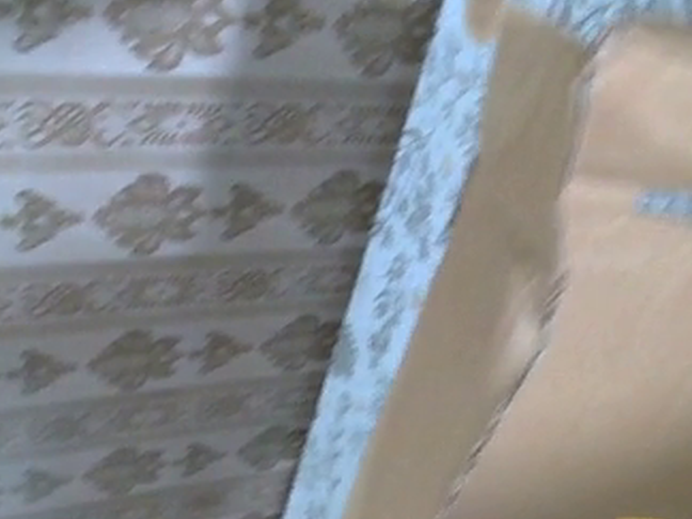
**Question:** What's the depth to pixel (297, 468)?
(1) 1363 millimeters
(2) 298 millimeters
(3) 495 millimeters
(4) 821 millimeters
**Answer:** (4)

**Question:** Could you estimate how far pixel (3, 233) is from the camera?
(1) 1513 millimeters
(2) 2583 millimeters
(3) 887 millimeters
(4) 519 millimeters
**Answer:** (4)

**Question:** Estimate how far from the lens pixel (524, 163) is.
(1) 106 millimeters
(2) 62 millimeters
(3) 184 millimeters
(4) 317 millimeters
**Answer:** (3)

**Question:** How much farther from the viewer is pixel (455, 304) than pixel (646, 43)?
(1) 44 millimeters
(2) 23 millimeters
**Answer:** (1)

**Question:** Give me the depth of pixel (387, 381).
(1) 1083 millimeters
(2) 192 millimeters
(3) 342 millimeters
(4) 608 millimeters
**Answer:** (4)

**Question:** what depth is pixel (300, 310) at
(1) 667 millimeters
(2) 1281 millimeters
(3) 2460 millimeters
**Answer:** (1)

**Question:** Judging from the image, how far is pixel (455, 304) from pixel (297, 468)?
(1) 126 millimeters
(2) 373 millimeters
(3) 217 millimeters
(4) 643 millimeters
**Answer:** (4)

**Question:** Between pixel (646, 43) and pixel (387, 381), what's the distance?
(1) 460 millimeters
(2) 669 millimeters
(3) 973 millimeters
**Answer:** (1)

